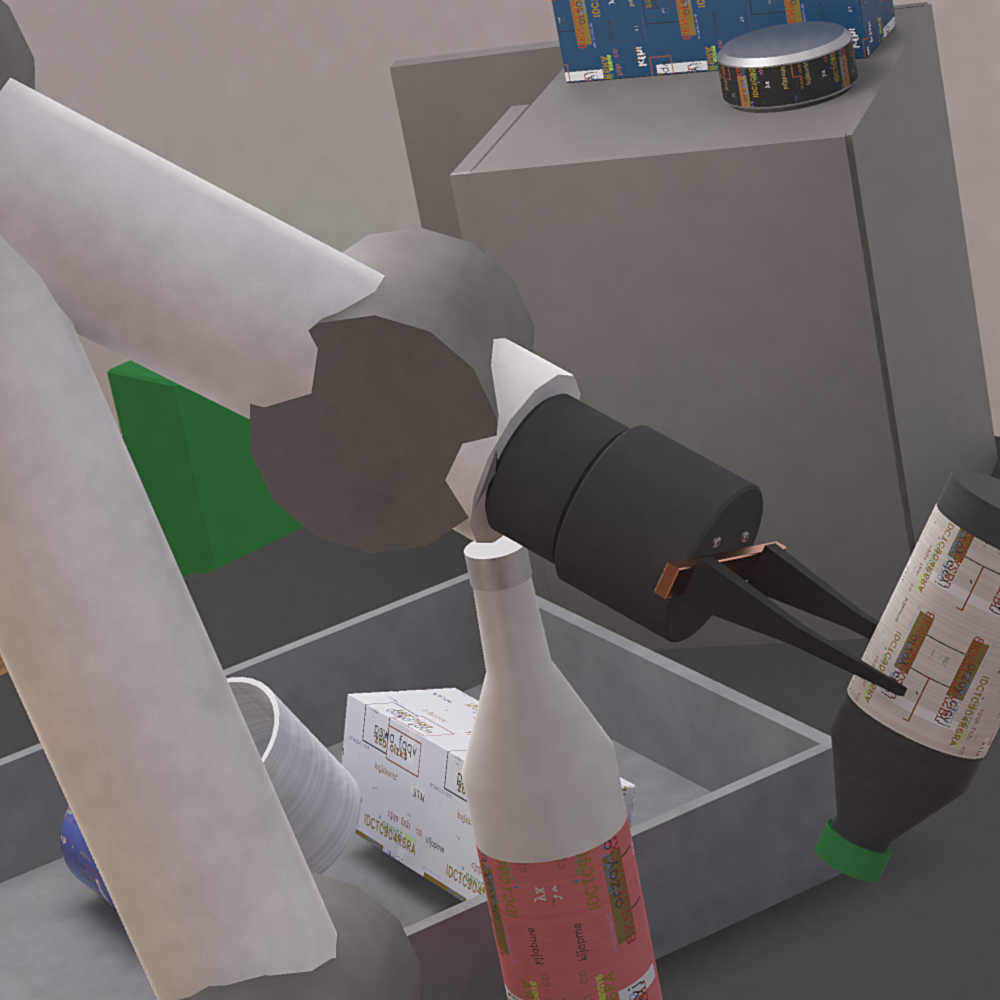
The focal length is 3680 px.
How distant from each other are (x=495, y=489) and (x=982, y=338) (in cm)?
292.7

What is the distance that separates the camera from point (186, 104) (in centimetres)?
499.3

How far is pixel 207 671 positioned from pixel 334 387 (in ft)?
0.436

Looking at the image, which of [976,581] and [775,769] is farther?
[775,769]

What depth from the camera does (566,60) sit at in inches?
95.20

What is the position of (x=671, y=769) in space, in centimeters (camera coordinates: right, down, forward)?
(10.2, 16.0, 218.4)

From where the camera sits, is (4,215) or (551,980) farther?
(551,980)

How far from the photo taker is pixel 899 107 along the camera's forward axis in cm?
232.6

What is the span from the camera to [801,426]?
2.272 m

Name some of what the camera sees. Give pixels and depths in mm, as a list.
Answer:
- can (787, 67): 2252 mm

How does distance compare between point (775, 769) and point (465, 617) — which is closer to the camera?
point (775, 769)

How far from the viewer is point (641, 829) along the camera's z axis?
1958 millimetres

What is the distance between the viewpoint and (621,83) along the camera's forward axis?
2.400 meters

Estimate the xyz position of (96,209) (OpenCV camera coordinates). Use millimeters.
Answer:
(-166, -119, 1508)

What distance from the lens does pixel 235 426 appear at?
4.782 meters

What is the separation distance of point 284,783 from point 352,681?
1.057ft

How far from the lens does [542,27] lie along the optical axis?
4612 millimetres

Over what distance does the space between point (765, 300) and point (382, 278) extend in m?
0.683
